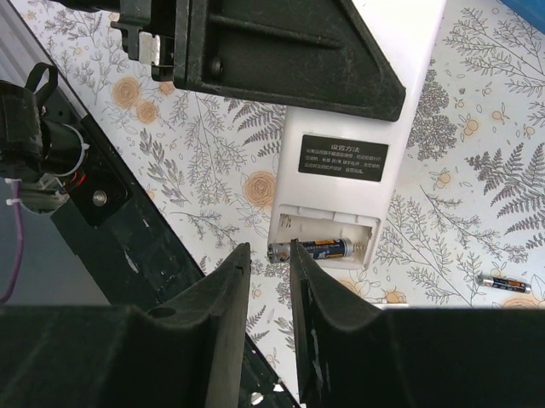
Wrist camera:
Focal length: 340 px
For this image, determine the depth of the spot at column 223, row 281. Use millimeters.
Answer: 97 millimeters
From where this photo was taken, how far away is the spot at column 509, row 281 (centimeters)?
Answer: 31.4 centimeters
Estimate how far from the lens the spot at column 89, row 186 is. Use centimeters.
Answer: 41.8 centimeters
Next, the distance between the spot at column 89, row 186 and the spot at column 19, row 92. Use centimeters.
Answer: 13.2 centimeters
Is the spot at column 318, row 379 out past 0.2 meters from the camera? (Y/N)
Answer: N
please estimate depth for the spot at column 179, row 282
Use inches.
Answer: 15.6 inches
